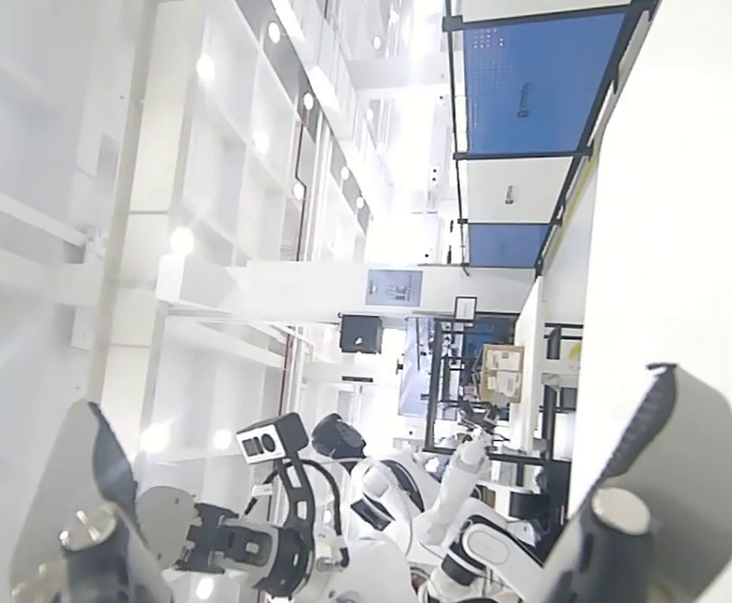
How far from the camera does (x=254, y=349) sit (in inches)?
330.09

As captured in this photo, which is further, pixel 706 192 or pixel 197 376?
pixel 197 376

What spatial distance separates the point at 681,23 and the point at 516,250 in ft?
16.076

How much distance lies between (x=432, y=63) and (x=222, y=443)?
6911 mm

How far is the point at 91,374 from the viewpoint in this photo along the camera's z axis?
6.013 m

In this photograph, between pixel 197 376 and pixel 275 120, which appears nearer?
pixel 197 376

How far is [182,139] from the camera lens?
6.650 m

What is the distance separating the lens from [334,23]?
28.633 feet

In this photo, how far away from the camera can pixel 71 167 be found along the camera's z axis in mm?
6406

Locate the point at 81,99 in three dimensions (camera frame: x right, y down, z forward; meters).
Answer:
(-3.645, -2.532, 6.597)

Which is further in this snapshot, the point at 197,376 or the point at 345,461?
the point at 197,376

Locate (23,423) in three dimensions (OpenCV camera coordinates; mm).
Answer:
(-4055, 1468, 5436)

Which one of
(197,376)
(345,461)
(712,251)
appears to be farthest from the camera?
(197,376)

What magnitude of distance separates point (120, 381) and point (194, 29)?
4729 mm

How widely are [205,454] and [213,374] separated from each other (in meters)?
1.291

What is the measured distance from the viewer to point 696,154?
38.2 centimetres

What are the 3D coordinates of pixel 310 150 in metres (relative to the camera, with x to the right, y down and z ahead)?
(-0.953, -2.577, 9.047)

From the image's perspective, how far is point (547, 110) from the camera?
3399 millimetres

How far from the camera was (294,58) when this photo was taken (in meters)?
9.014

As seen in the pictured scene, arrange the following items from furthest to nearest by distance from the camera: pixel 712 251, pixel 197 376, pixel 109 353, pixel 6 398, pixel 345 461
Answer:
pixel 197 376, pixel 109 353, pixel 6 398, pixel 345 461, pixel 712 251

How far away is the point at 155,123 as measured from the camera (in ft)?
22.322

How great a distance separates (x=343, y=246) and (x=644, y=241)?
865.0 centimetres

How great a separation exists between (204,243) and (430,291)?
367.5 centimetres
